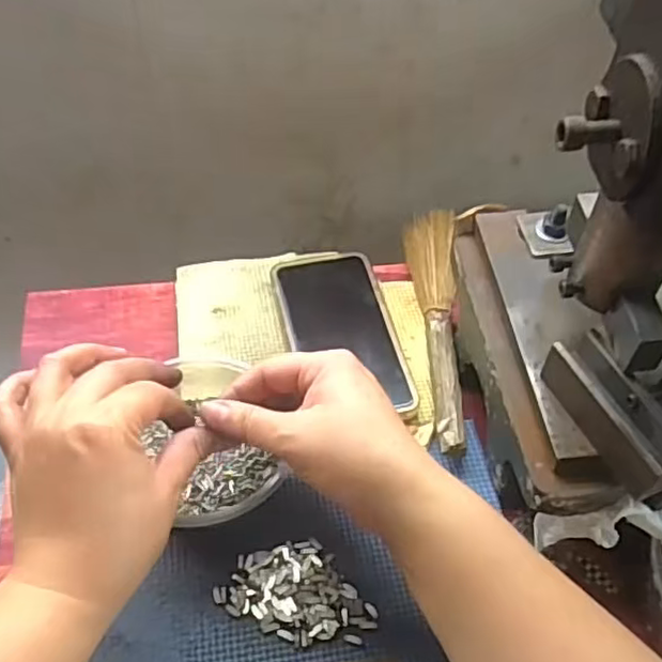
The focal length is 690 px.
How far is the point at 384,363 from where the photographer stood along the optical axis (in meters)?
0.480

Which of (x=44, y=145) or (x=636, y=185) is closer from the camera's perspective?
(x=636, y=185)

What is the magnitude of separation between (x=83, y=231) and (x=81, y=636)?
0.524m

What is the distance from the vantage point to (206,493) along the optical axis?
40.0 cm

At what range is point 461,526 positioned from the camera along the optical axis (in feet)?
1.000

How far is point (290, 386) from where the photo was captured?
0.361m

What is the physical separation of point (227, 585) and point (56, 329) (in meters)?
0.248

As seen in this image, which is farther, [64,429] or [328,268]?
[328,268]

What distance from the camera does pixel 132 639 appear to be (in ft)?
1.195

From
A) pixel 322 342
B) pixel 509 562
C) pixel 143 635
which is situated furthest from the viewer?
pixel 322 342

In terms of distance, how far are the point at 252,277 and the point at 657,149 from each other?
0.326m

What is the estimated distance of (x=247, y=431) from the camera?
34.2 centimetres

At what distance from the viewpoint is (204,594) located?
37.8cm

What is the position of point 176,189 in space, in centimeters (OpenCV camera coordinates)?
(-14.8, -12.9, 70.6)

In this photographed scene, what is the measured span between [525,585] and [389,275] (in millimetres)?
321

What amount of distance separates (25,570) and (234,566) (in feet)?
0.424

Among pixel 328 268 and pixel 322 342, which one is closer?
pixel 322 342

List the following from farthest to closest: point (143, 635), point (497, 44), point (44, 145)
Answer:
point (44, 145)
point (497, 44)
point (143, 635)

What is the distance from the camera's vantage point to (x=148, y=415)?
1.068 feet

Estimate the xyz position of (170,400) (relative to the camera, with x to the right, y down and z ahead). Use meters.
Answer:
(-0.080, 0.037, 0.348)

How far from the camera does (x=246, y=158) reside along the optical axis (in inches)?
27.00

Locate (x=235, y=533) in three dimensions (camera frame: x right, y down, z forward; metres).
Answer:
(-0.057, 0.123, 0.399)

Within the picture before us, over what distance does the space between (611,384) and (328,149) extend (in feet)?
1.299
